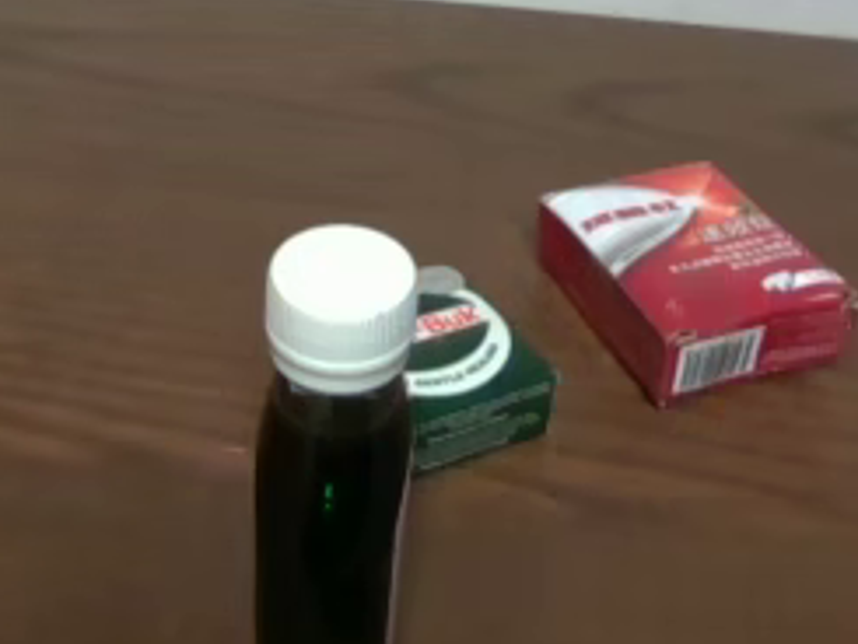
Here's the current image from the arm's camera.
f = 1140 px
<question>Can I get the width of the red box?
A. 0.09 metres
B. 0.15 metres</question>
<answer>A.</answer>
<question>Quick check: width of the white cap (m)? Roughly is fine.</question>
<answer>0.03 metres</answer>
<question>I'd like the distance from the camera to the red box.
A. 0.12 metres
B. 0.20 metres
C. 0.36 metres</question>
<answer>C.</answer>
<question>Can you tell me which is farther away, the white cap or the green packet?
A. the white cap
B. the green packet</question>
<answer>B.</answer>
